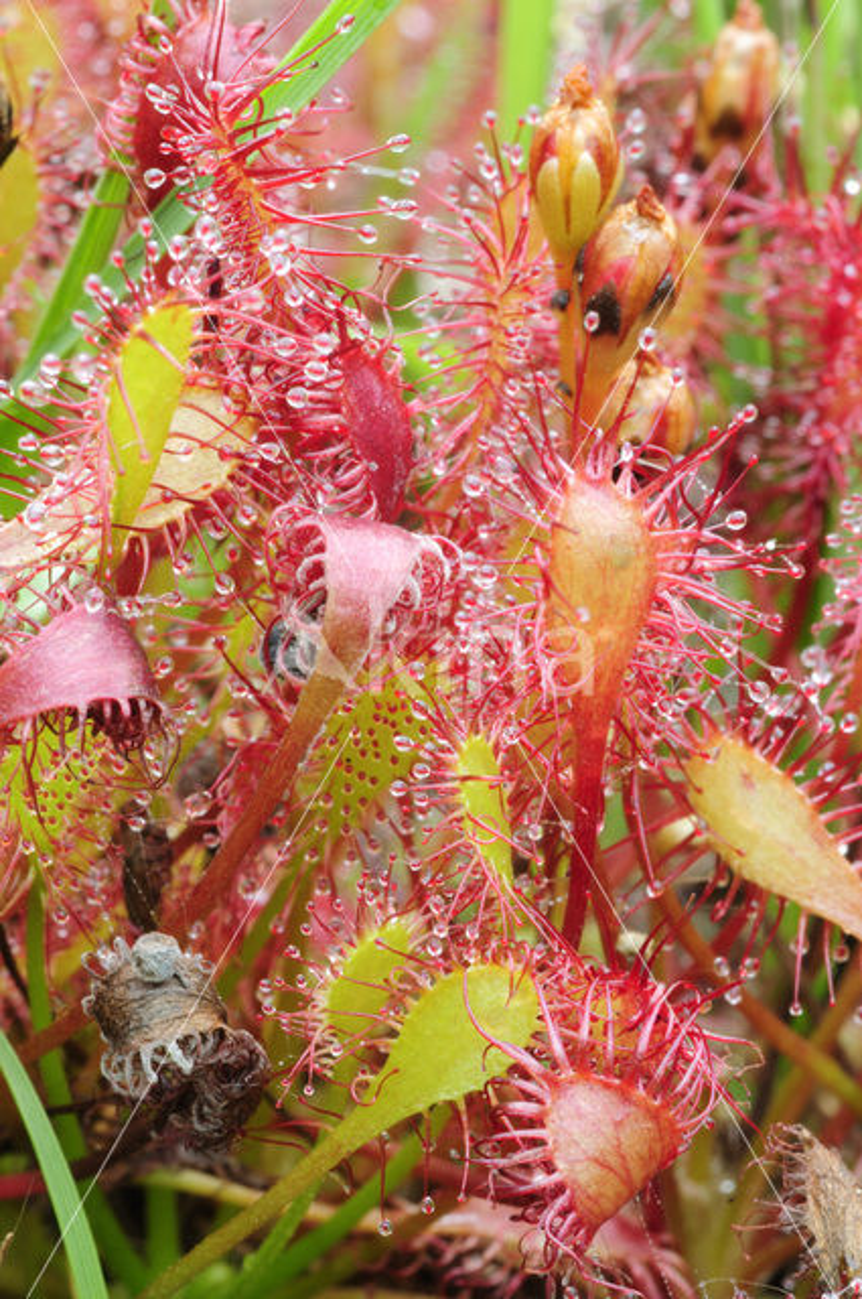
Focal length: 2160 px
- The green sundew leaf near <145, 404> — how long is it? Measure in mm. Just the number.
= 11
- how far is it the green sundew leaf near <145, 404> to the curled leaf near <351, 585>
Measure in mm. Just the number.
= 13
